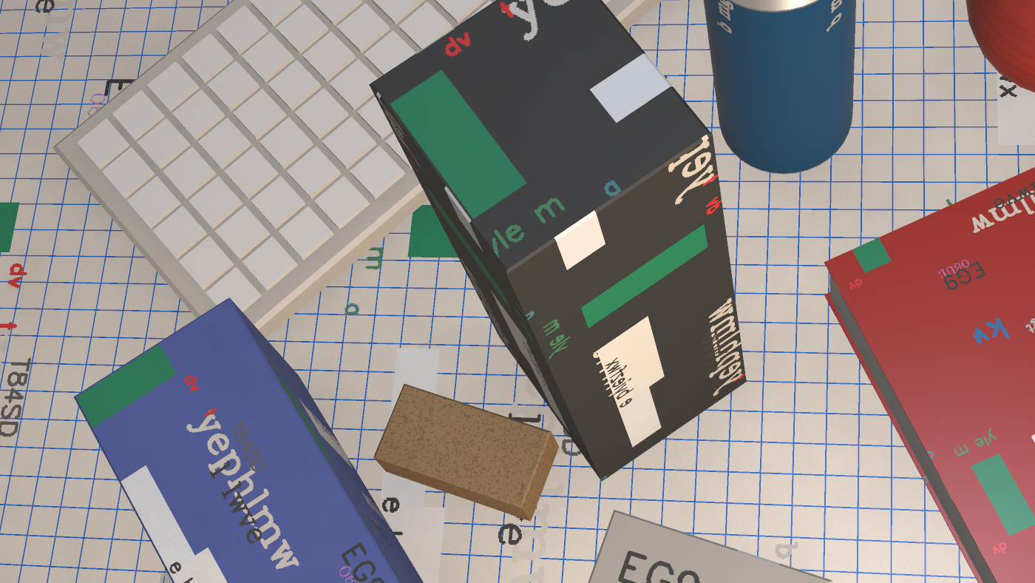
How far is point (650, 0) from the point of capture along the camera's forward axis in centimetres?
71.4

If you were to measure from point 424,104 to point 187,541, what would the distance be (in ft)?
0.613

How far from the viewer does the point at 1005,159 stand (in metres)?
0.671

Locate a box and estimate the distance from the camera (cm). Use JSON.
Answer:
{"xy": [467, 451], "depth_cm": 64.1}

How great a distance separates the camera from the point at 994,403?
23.72 inches

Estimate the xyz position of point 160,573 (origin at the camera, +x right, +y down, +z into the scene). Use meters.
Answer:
(-0.139, 0.110, 0.667)

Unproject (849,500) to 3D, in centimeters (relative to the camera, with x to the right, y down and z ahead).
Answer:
(12.2, 7.7, 63.3)

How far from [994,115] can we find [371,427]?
27.5 cm

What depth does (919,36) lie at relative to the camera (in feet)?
2.287

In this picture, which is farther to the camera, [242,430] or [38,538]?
[38,538]

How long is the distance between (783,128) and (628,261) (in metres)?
0.169

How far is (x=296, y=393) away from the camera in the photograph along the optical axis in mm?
625

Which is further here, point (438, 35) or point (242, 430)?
point (438, 35)

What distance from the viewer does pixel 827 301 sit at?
0.662 m

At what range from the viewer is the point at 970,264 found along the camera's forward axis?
0.622m

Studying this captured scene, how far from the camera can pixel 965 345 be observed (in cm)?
61.2

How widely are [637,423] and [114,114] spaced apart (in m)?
0.269
